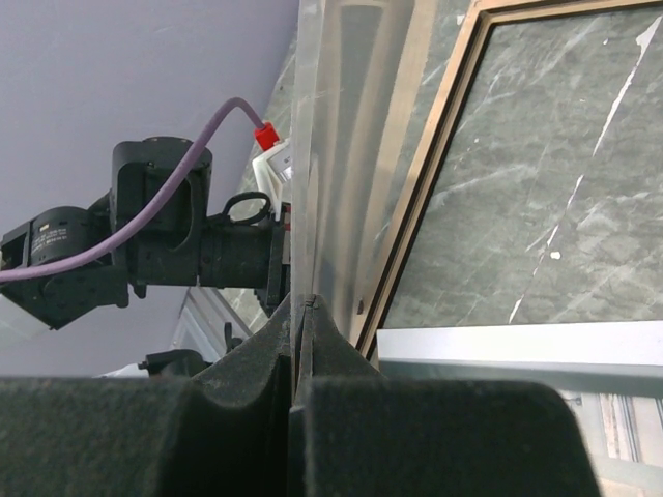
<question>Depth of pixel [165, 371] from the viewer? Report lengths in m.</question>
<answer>0.480 metres</answer>
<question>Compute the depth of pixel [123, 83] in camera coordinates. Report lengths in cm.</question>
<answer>61.1 centimetres</answer>
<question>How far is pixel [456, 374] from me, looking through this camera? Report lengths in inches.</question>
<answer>14.6 inches</answer>
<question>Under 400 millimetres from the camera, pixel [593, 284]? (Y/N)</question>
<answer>Y</answer>
